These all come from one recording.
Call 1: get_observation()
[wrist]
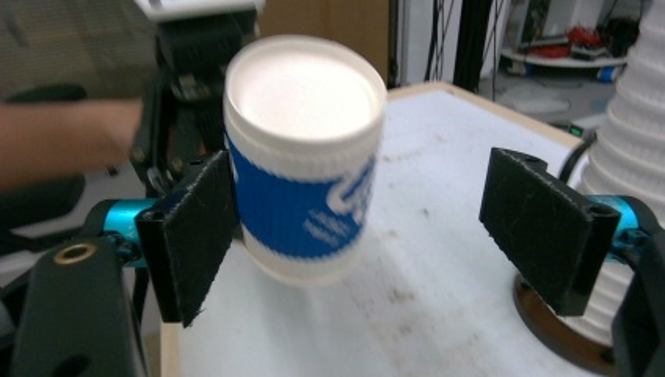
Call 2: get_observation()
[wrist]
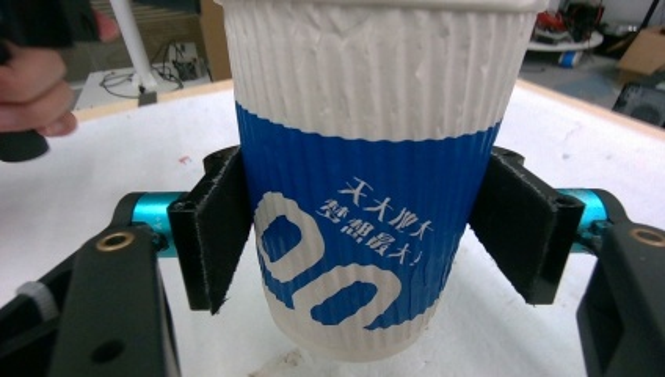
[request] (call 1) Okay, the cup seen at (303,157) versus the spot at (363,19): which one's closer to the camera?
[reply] cup seen at (303,157)
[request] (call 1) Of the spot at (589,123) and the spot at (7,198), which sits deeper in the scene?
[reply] spot at (589,123)
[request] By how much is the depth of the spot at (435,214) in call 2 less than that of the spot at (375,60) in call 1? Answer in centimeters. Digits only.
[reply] 191.4
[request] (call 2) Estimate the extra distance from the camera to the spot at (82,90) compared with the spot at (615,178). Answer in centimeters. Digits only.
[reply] 159.6
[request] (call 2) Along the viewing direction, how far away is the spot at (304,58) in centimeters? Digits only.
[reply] 6.0
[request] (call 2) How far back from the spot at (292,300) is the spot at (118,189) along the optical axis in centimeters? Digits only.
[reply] 15.1
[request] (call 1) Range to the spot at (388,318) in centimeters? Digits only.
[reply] 26.7
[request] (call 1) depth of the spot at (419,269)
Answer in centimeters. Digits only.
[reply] 30.5
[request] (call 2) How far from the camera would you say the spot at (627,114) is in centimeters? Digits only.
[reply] 117.4
